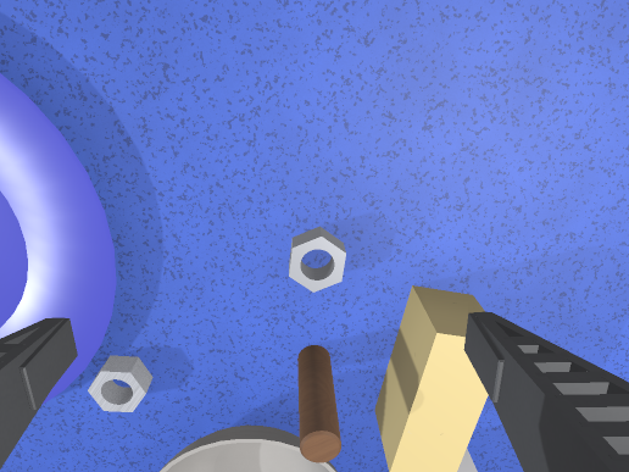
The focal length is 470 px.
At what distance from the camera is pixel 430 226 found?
0.955ft

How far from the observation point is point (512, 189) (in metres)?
0.285

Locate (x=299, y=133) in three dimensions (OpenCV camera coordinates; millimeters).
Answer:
(-9, -58, 266)

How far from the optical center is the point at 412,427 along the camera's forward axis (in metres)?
0.278

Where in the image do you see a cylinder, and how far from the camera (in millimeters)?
(317,406), 262 millimeters

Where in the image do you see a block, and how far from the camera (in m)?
[430, 387], 0.267 m

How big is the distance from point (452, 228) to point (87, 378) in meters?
0.264

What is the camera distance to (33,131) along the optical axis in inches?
9.68

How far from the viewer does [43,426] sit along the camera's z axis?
33.3 cm

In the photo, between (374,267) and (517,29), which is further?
(374,267)

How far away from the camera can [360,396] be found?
337mm

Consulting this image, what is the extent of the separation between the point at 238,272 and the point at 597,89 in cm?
23.6

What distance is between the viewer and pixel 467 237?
0.295 m

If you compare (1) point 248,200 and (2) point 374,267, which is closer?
(1) point 248,200

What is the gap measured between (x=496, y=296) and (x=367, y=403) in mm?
119

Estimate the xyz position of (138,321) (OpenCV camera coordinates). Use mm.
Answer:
(-115, 56, 306)

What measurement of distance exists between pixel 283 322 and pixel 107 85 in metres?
0.175

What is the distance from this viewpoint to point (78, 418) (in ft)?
1.090

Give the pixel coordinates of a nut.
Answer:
[321,273]
